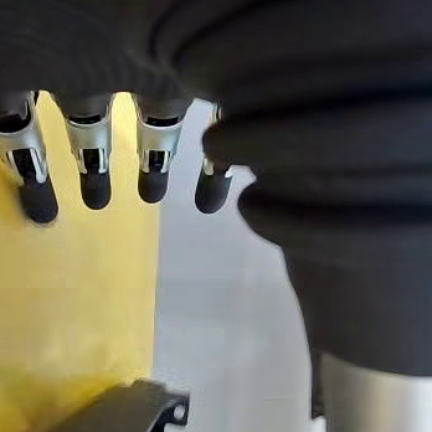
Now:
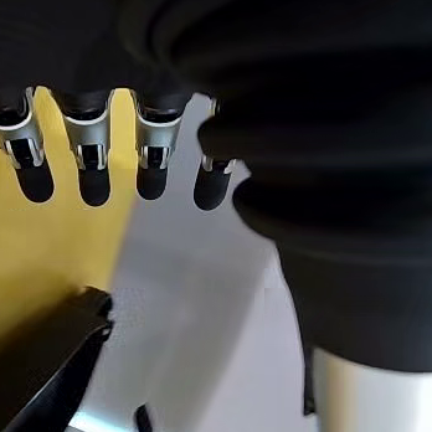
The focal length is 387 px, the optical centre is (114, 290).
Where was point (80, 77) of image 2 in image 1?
on the gripper
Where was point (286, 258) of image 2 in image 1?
on the gripper
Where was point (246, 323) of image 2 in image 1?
hidden
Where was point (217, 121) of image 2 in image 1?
on the gripper
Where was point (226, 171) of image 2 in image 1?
on the gripper
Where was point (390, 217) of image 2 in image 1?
on the gripper
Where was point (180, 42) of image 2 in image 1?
on the gripper
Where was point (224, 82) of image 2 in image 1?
on the gripper
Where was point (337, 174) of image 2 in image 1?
on the gripper
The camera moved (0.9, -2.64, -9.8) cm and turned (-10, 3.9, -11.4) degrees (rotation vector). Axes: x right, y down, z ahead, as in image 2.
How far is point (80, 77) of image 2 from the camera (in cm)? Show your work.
Same point in image 1: it moves with the camera, so can't triangulate
Depth: about 8.2 cm
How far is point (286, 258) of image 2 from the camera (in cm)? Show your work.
Same point in image 1: it moves with the camera, so can't triangulate
Depth: about 6.5 cm
